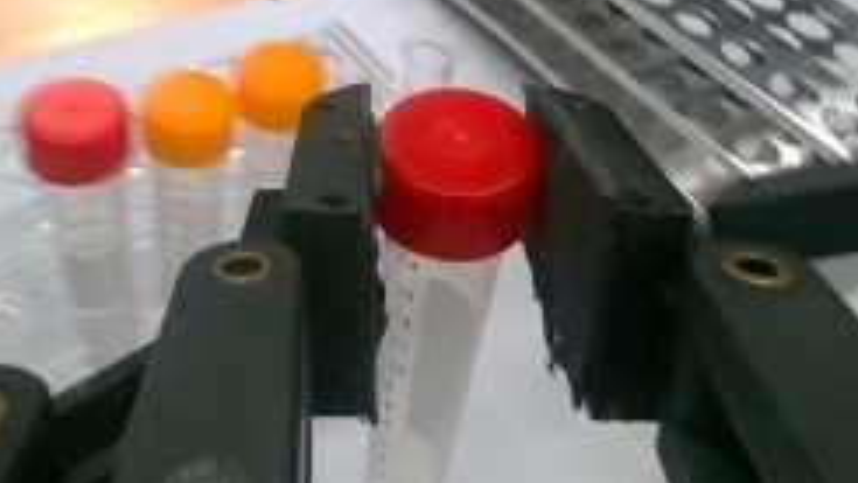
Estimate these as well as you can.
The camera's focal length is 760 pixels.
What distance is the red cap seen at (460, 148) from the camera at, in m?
The depth is 0.104 m.

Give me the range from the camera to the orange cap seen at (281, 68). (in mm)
The camera is 174 mm from the orange cap seen at (281, 68).

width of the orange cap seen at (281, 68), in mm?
That'd be about 18 mm.

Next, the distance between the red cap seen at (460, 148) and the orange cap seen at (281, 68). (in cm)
Roughly 7.8 cm in a straight line.

